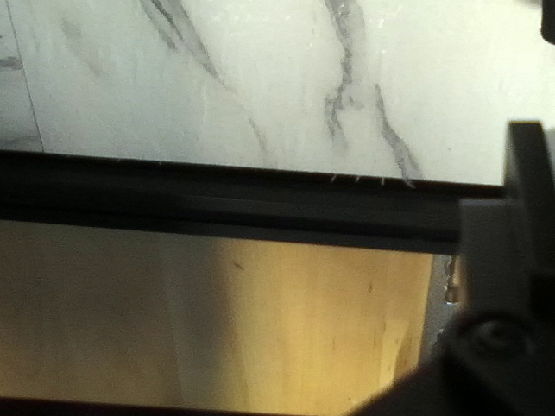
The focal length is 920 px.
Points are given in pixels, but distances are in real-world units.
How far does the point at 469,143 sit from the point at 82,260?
164 mm

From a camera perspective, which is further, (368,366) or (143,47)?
(368,366)

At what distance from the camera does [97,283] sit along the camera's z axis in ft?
1.303

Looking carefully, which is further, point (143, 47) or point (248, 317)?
point (248, 317)

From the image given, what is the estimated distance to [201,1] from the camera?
0.285 metres

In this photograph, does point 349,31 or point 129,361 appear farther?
point 129,361

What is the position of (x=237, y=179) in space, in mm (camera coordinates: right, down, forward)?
(-13, -10, 330)

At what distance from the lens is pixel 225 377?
1.418 feet

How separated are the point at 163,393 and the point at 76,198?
0.142 meters

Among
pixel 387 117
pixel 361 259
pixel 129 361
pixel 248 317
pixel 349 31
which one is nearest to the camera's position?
pixel 349 31

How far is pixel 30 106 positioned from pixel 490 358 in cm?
24.8

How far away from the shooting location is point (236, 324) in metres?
0.405

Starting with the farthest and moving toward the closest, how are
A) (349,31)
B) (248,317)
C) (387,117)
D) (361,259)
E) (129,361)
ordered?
(129,361), (248,317), (361,259), (387,117), (349,31)

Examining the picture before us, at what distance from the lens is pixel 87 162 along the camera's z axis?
0.337 m

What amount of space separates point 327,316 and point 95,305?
0.095 m

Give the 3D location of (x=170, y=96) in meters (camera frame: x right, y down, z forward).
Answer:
(-0.034, -0.036, 0.312)

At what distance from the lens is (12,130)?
13.09 inches

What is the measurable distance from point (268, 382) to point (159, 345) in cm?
5.1

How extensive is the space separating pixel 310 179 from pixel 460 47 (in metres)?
0.074

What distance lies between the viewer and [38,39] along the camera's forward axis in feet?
0.998

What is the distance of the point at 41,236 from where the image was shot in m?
0.380

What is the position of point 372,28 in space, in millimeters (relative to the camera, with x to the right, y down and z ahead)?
(29, -54, 283)

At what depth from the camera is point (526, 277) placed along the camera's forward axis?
0.110 metres
